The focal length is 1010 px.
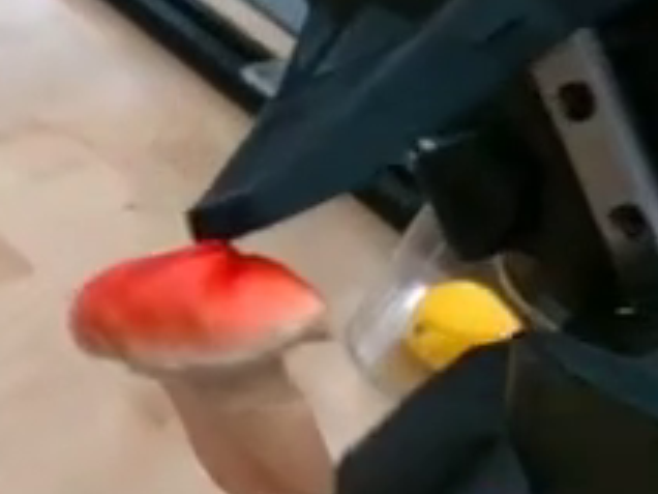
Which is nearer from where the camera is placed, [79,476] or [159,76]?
[79,476]

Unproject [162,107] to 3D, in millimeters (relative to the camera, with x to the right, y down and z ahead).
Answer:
(-110, -92, 656)

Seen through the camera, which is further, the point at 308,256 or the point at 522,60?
the point at 308,256

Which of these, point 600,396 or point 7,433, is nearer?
point 600,396

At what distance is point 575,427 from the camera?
0.099 metres

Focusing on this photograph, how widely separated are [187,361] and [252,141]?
0.109 ft

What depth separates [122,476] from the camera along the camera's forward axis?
1.267 feet

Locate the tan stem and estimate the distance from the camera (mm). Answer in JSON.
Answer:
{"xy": [256, 442], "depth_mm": 105}

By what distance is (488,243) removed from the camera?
19.3cm

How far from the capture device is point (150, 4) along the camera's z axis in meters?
0.746

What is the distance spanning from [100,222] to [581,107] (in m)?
0.377

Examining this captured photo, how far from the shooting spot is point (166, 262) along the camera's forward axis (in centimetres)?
10.4

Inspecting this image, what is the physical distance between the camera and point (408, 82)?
12.0 cm

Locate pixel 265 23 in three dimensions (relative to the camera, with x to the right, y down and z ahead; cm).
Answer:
(-5.7, -19.5, 88.2)

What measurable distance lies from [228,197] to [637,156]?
3.32 inches

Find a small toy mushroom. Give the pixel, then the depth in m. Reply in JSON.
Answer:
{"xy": [203, 333], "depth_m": 0.098}

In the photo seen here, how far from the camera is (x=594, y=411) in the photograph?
0.095 m

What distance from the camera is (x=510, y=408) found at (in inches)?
4.42
